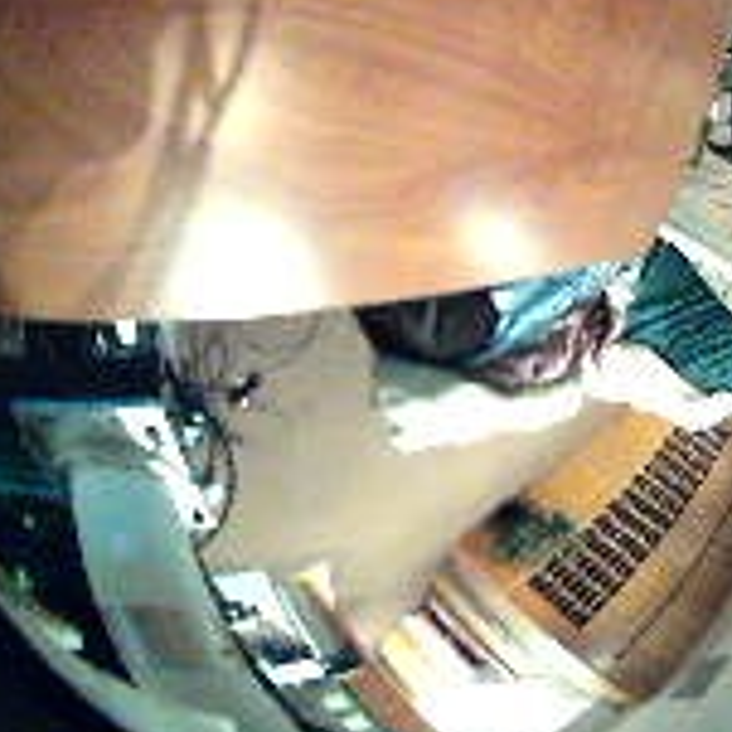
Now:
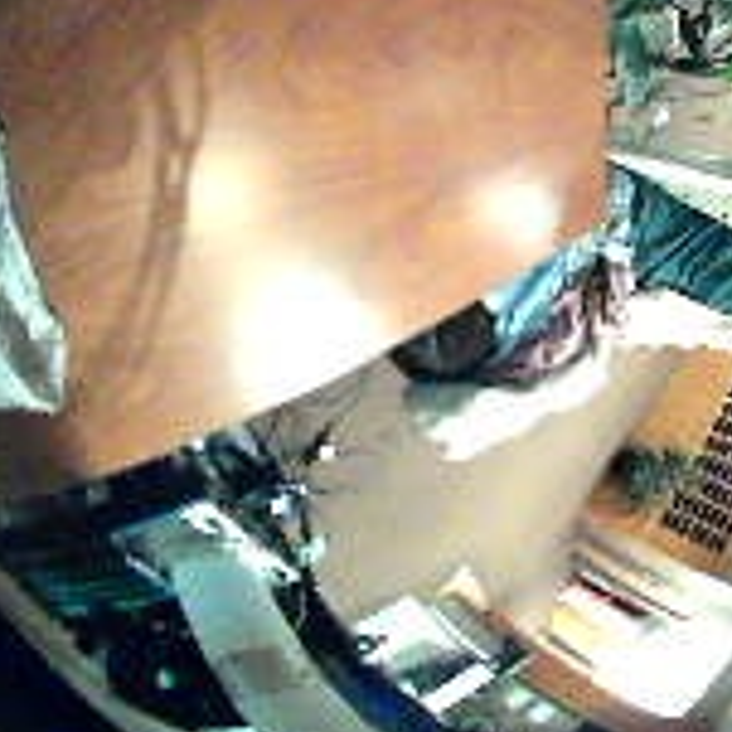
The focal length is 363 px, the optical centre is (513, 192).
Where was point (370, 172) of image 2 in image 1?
[554, 102]
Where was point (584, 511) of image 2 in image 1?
[456, 548]
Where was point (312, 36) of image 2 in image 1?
out of view
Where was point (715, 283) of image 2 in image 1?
[693, 355]
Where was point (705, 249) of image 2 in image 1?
[696, 321]
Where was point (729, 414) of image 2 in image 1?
[626, 499]
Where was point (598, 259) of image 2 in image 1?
[602, 296]
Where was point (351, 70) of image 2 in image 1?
[583, 4]
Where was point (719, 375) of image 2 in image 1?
[627, 460]
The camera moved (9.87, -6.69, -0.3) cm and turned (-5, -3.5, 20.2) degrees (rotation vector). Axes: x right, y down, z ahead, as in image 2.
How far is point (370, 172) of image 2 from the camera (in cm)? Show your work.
In image 1: (554, 102)
Lens distortion: small
Without the rotation = (554, 102) rotated by (5, 3.5, -20.2) degrees = (537, 55)
Disparity in x = 537 - 370 = 167 px
Pixels from centre = 537 - 513 = 24 px
Depth = (focal length · move right - pixels from centre · move ahead) / disparity = (363 · 9.87 - 24 · (-0.3)) / 167 = (3582.81 - (-7.2)) / 167 = 3590.01 / 167 = 21.5 cm
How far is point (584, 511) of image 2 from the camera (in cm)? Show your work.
In image 1: (456, 548)
Lens distortion: too large to triangulate
Depth ≈ 319.2 cm
